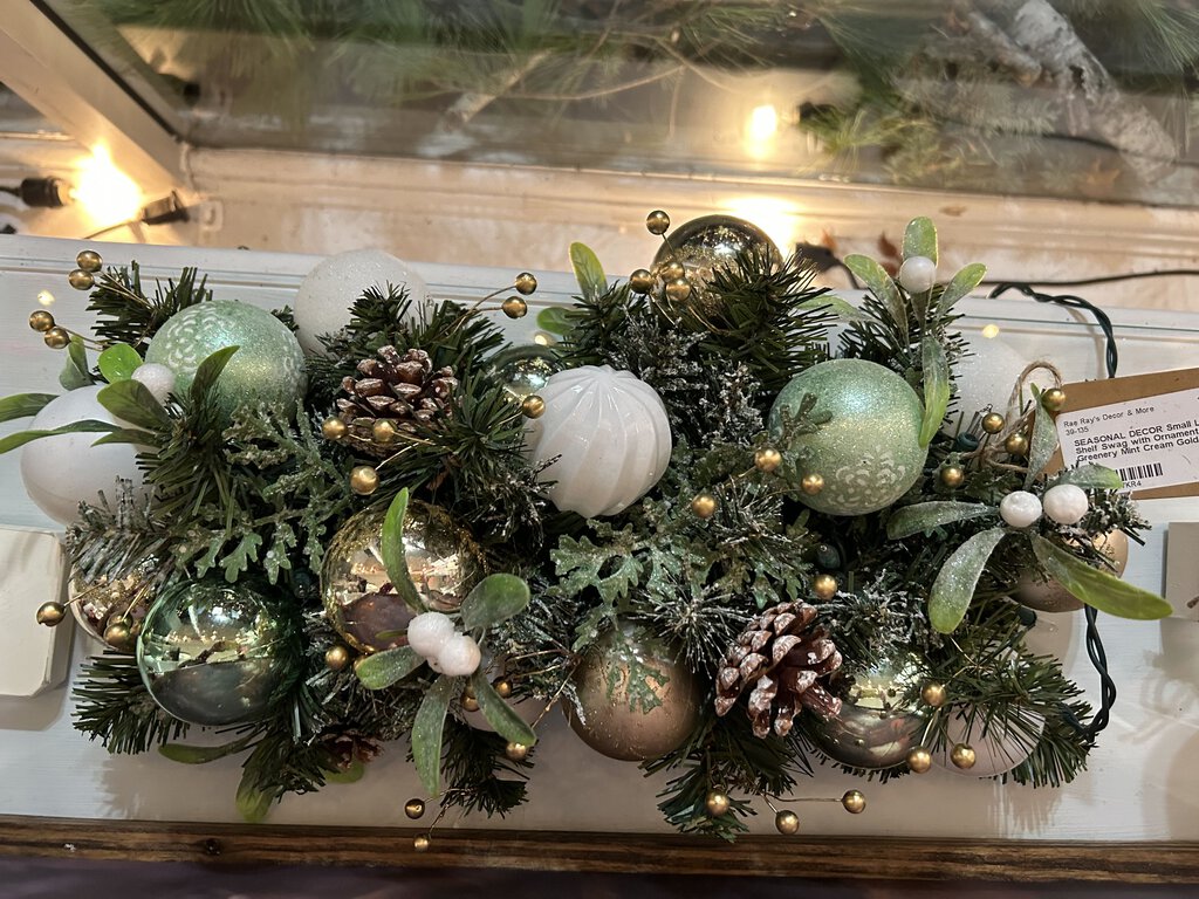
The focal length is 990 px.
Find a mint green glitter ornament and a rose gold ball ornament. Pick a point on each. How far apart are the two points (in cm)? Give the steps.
Mint green glitter ornament: pixel (246, 365), depth ≈ 48.4 cm
Rose gold ball ornament: pixel (375, 588), depth ≈ 45.0 cm
Difference in the image plane ≈ 12.5 cm
Depth difference = 48.4 - 45.0 = 3.4 cm
Distance = sqrt(difference in the image plane^2 + depth difference^2) = sqrt(12.5^2 + 3.4^2) = 13.0 cm
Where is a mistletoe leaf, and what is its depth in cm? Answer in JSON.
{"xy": [1097, 585], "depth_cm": 43.7}
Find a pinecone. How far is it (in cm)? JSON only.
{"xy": [780, 667], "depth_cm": 44.3}
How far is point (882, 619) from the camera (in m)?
0.479
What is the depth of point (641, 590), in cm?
47.7
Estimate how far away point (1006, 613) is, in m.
0.527
